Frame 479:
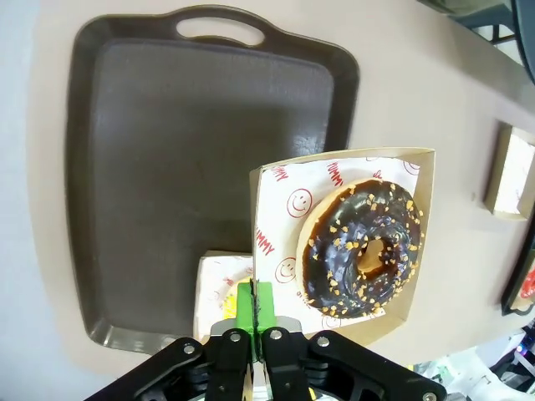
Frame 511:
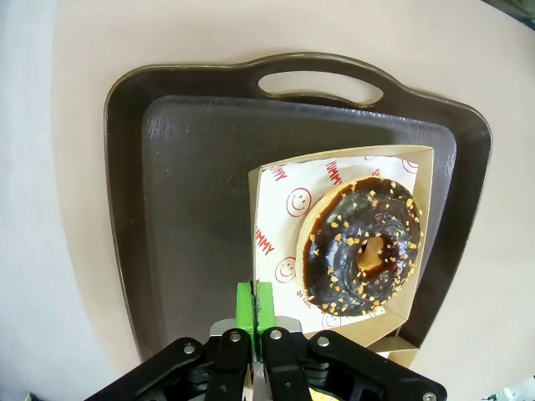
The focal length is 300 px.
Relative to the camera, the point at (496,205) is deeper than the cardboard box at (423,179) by 5.3 centimetres.
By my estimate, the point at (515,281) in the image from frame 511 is 28.2 centimetres from the camera.
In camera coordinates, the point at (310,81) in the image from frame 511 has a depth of 20.0 centimetres.
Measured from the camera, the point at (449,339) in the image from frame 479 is 50.9 centimetres away.
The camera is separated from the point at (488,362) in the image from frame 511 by 34.5 centimetres.
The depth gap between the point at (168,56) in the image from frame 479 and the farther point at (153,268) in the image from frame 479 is 6.8 centimetres.
